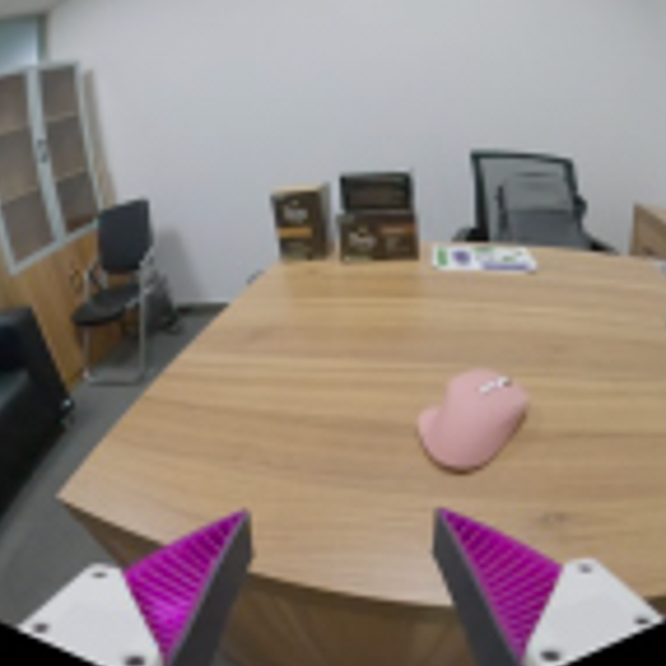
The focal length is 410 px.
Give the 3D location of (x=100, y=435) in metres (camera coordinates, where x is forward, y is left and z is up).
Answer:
(1.505, 1.001, -0.425)

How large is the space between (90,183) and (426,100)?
1.904m

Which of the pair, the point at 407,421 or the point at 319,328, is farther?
the point at 319,328

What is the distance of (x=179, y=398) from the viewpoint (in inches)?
17.85

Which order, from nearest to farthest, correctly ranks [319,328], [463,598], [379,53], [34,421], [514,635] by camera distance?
[514,635]
[463,598]
[319,328]
[34,421]
[379,53]

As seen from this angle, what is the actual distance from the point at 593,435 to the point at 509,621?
32.0cm

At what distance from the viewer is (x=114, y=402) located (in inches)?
67.25

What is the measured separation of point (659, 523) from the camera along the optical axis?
0.216 meters

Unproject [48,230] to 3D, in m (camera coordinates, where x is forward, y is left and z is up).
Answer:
(1.728, 1.506, 0.572)

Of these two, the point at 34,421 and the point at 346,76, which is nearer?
the point at 34,421

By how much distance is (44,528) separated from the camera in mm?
1045

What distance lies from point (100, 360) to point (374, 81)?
2070mm

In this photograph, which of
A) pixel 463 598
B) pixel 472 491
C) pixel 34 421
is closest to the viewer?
pixel 463 598

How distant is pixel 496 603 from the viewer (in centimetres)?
8.3

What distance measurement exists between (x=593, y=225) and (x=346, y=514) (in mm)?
2015

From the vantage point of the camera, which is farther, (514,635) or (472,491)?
(472,491)

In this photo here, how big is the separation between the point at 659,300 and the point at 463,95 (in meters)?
1.454

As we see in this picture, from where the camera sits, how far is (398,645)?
11.03 inches

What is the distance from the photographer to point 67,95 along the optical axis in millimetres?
1675

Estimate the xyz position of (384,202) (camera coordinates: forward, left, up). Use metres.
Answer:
(0.716, -0.093, 0.239)

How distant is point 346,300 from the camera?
63.0cm

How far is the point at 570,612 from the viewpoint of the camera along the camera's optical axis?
0.215 feet

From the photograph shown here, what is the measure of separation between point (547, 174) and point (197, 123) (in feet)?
5.624
